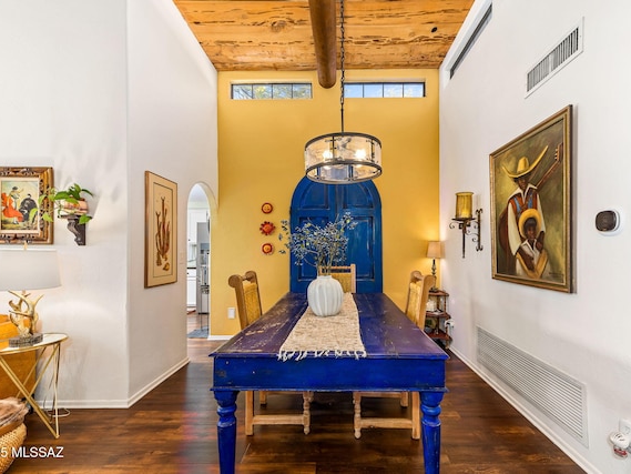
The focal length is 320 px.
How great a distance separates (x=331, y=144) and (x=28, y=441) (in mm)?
2795

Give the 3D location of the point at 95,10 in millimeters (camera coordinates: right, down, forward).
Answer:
(-1775, -1832, 2639)

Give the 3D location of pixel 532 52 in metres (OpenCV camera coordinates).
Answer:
(1.58, -1.33, 2.30)

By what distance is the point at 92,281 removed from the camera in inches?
104

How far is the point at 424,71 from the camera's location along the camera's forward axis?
4466 mm

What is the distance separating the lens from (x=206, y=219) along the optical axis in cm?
719

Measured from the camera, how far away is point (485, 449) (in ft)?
6.57

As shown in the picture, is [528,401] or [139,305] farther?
[139,305]

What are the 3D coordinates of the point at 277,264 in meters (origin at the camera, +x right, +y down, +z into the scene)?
(-0.52, 0.39, 4.50)

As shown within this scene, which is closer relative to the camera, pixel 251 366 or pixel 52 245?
pixel 251 366

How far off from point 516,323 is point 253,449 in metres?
2.12

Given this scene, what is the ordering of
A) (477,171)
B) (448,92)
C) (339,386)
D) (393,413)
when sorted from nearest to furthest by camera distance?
(339,386)
(393,413)
(477,171)
(448,92)

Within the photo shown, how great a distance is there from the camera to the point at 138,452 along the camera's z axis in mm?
2046

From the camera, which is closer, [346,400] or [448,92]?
[346,400]

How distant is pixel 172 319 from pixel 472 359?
3128 mm

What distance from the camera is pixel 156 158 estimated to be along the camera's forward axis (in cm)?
307

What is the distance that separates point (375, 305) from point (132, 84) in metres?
2.74

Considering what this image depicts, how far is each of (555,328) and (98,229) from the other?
341 centimetres

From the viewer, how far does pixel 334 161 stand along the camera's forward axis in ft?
6.70

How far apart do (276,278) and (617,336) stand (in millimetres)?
3575

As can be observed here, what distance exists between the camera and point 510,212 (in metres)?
2.55

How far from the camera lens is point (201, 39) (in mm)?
3871

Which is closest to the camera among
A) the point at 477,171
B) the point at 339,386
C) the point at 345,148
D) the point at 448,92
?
the point at 339,386
